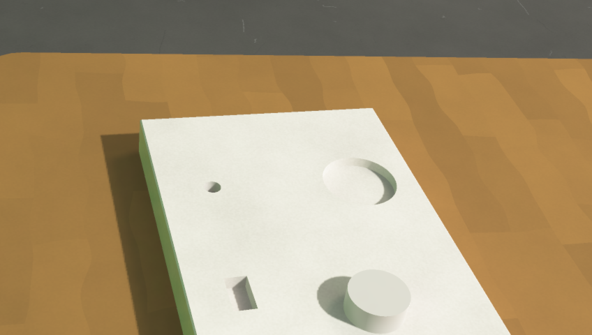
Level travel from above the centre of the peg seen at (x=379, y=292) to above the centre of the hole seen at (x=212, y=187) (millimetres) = 68
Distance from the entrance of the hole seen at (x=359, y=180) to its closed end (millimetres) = 3
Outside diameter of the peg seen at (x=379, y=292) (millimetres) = 18
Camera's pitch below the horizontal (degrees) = 37
